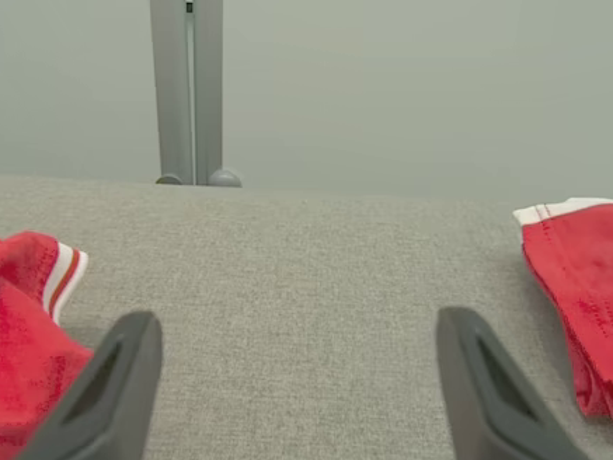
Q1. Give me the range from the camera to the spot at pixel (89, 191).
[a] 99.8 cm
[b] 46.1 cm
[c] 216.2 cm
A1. b

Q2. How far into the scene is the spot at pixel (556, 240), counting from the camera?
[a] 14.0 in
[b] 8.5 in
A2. a

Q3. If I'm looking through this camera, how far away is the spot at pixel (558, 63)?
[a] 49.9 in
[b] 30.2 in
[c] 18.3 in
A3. b

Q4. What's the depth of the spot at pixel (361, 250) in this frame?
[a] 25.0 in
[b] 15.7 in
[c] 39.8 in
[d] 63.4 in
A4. b

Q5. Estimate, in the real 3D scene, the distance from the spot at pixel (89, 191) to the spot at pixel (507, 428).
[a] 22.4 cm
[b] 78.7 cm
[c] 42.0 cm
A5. c

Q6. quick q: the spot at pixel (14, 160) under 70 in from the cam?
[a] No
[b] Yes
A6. b

